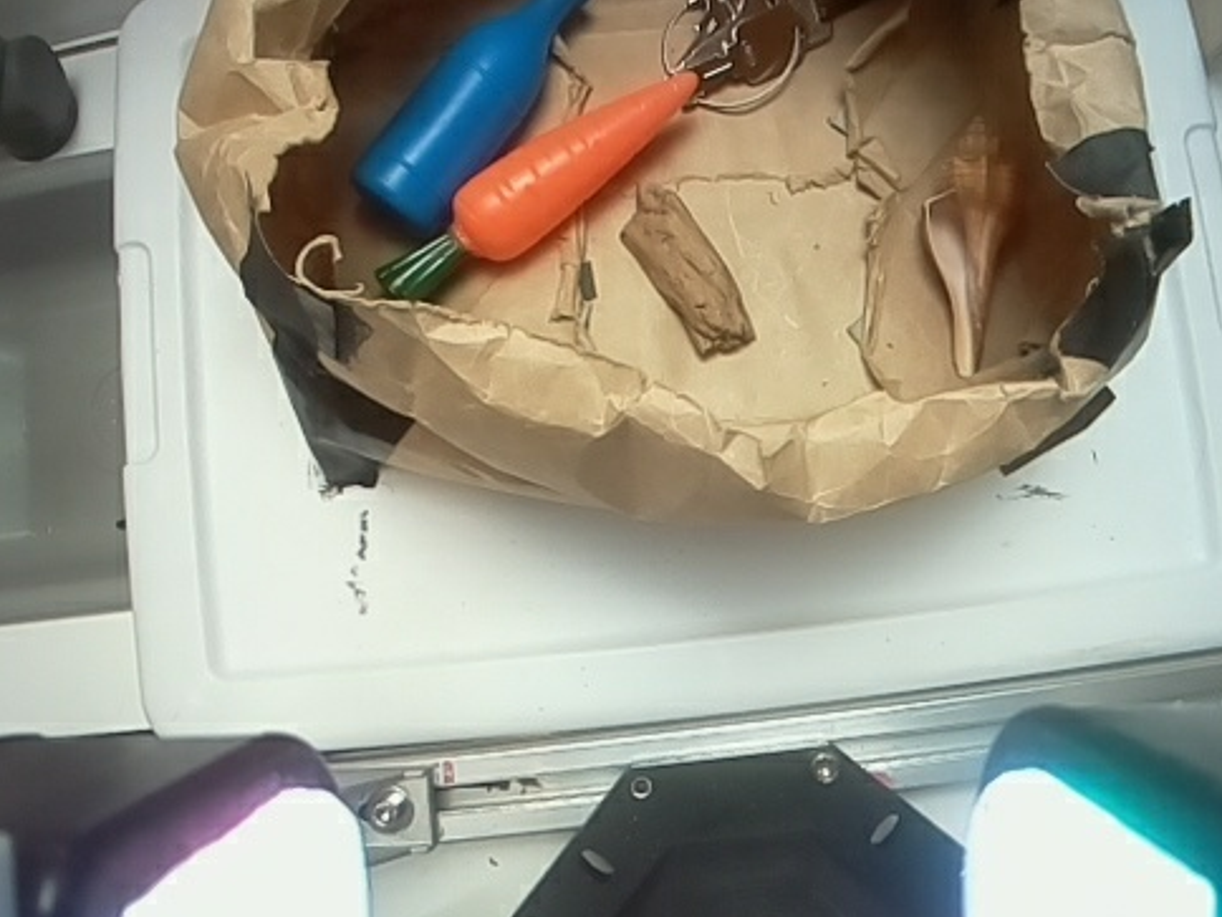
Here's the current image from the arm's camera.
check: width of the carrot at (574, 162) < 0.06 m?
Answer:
Yep
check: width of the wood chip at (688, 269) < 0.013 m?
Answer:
Nope
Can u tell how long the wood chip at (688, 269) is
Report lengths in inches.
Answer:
Estimated 2.6 in.
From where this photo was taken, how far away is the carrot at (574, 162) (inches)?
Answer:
About 11.1 in from the camera.
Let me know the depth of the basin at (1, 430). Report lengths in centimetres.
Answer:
About 30.2 cm from the camera.
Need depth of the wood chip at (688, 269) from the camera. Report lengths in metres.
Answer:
0.293 m from the camera.
